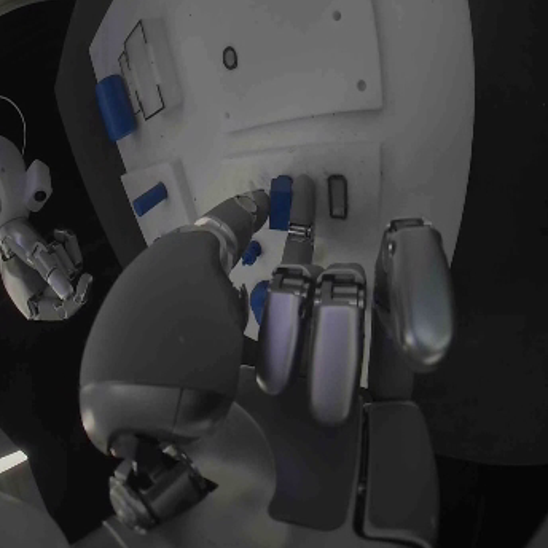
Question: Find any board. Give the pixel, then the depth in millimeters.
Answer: x=309, y=7, 74 millimeters

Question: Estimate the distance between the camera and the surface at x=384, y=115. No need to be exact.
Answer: 96 millimeters

